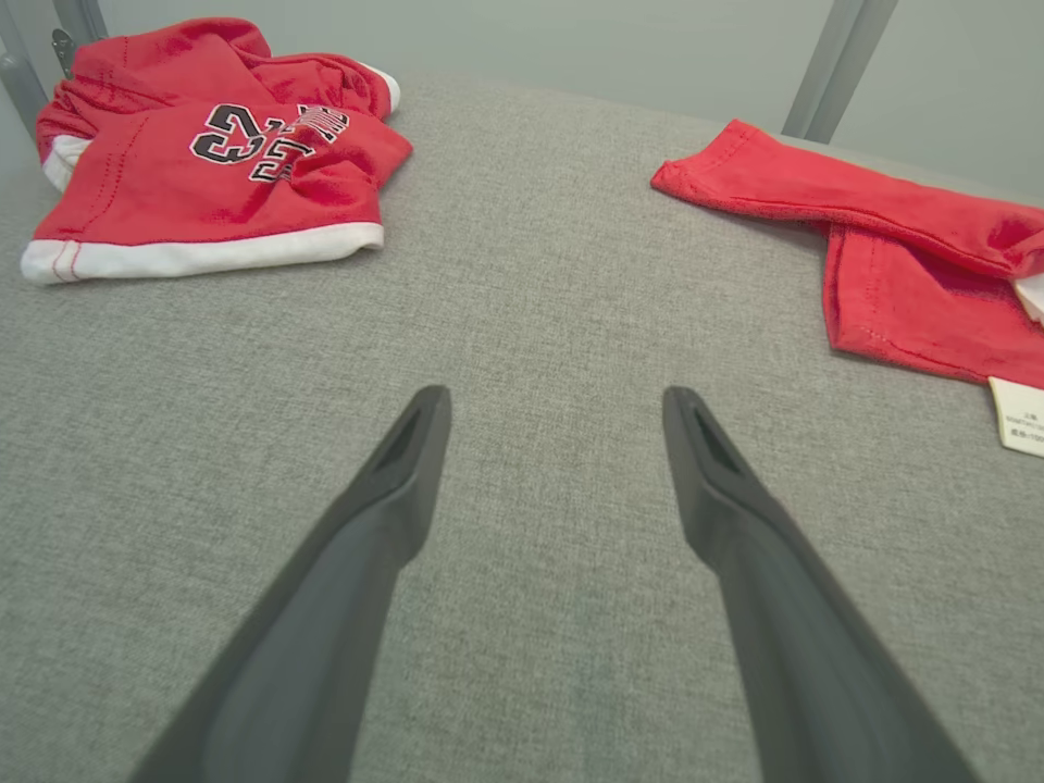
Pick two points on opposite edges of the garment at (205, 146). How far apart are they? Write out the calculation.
True size ~ 15.6 cm
Edges: (40, 156), (400, 135)
Size in the image = sqrt((400 - 40)**2 + (156 - 135)**2) = 361 px
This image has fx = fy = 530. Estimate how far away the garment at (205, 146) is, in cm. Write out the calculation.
Depth = focal length * true size / size in the image = 530 * 15.6 / 361 = 22.9 cm
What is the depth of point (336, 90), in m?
0.27
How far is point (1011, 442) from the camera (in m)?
0.18
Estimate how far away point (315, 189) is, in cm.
22.0
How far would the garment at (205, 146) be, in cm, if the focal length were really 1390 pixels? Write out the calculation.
Depth = focal length * true size / size in the image = 1390 * 15.6 / 361 = 60.1 cm
